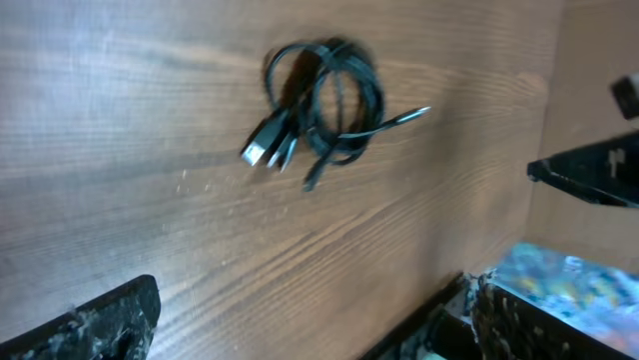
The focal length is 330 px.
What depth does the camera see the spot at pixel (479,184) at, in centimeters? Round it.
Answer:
Approximately 59 centimeters.
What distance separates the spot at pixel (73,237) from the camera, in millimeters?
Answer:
Approximately 184 millimeters.
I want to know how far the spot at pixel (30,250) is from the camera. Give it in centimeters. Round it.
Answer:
Approximately 17 centimeters.
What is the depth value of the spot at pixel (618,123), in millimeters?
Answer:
Approximately 714 millimeters.
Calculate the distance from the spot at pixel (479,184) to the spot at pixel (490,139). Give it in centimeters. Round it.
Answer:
Approximately 8 centimeters.
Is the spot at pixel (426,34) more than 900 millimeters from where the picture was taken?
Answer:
No.
